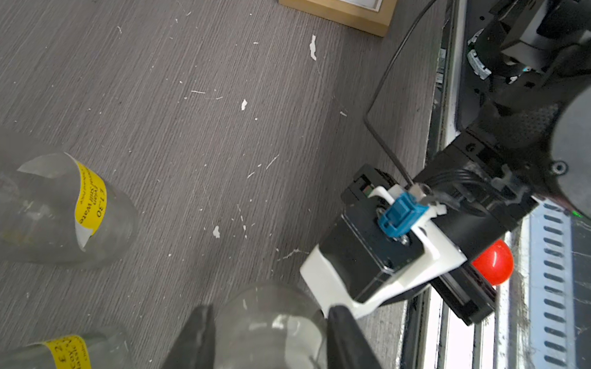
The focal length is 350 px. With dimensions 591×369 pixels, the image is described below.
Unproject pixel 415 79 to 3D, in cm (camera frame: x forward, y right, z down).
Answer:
(40.7, 13.9, -11.8)

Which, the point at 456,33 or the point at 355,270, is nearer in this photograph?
the point at 355,270

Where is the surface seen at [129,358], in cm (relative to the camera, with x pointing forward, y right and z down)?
(31.0, -14.5, 13.8)

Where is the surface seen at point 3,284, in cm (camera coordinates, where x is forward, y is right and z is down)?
(32.2, -27.9, 8.8)

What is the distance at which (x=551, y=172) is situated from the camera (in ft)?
0.45

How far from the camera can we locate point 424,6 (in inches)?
17.10

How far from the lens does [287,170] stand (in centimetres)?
37.0

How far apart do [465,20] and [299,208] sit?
0.30 m

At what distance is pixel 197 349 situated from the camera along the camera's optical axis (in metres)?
0.08

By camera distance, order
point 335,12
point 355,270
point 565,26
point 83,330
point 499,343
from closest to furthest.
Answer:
point 355,270
point 565,26
point 83,330
point 499,343
point 335,12

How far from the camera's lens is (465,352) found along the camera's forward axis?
343 mm

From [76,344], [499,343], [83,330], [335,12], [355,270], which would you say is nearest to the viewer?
[355,270]

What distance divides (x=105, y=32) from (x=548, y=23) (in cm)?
43.9

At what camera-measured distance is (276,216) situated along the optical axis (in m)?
0.36

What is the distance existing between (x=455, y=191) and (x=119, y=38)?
0.40m

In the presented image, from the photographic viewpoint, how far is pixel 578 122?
0.432 feet

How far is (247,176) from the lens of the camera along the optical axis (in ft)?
1.20

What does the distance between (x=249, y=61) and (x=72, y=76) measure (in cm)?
21.4

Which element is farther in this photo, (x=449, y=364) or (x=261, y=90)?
(x=261, y=90)

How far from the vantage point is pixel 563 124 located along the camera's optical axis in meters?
0.13

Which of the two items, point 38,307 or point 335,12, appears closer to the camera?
point 38,307

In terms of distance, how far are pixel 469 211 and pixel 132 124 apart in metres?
0.33

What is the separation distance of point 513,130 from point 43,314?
15.38 inches
